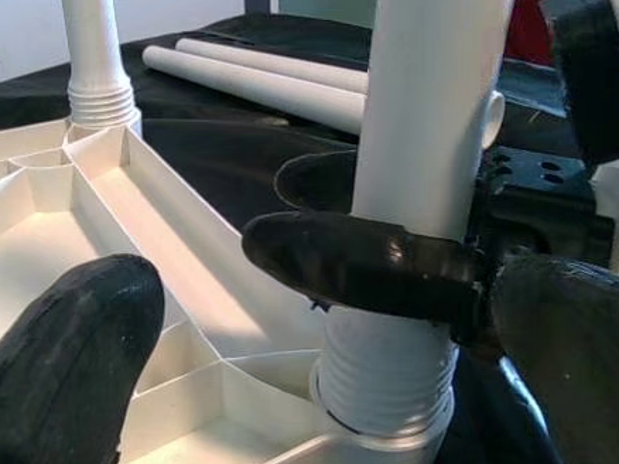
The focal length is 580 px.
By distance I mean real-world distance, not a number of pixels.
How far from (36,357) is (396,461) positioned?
0.150 m

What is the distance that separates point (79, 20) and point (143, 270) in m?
0.346

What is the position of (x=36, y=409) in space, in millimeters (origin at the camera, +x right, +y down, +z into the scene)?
(-29, 19, 60)

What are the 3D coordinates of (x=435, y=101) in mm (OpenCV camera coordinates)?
(32, -33, 146)

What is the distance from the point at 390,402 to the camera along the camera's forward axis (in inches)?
7.04

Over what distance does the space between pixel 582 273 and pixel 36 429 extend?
74mm

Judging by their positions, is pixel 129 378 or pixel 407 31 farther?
pixel 407 31

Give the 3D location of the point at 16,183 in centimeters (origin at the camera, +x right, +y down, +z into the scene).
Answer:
(-17.1, -2.9, 32.5)

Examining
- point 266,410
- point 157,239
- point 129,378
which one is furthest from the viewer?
point 157,239

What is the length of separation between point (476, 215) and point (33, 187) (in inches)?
10.60

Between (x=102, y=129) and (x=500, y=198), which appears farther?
(x=102, y=129)

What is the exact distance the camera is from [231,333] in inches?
9.97

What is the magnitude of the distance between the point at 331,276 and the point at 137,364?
0.249 ft

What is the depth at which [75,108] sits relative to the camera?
0.403m

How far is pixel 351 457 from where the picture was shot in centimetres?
18.6

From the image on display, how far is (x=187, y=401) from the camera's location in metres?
0.195

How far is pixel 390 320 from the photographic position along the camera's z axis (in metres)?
0.170

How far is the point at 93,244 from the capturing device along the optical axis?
0.305m

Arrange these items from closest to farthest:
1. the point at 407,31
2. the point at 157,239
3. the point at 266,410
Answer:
the point at 407,31
the point at 266,410
the point at 157,239

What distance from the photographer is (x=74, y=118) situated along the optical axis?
0.404m

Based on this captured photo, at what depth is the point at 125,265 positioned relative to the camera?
8.9 centimetres

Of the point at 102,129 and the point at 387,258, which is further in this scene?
the point at 102,129

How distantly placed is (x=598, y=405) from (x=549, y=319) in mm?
15
